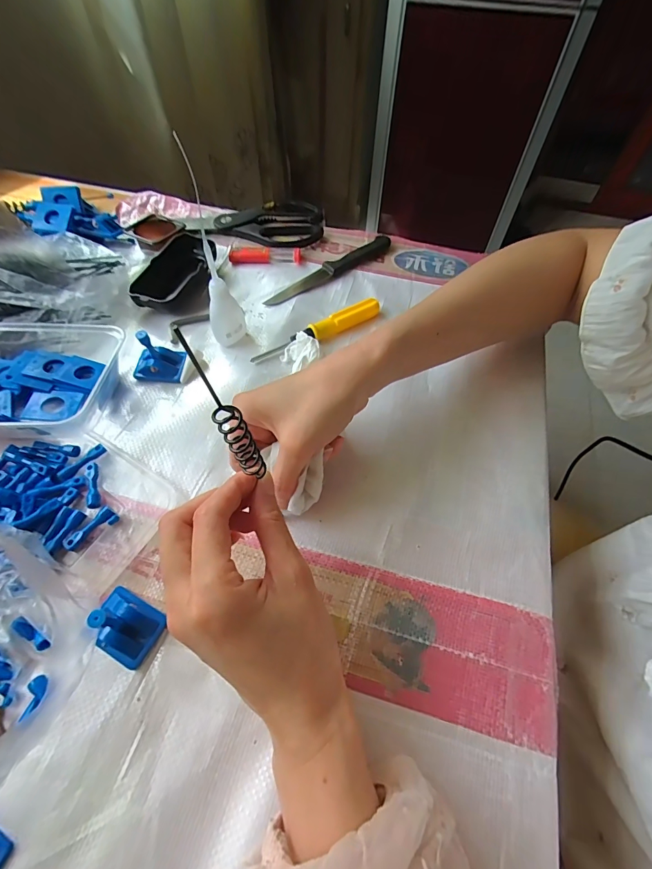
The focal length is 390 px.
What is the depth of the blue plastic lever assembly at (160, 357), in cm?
35.0
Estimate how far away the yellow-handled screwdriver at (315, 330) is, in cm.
38.4
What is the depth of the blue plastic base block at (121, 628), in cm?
24.6
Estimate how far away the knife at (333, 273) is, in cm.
44.0
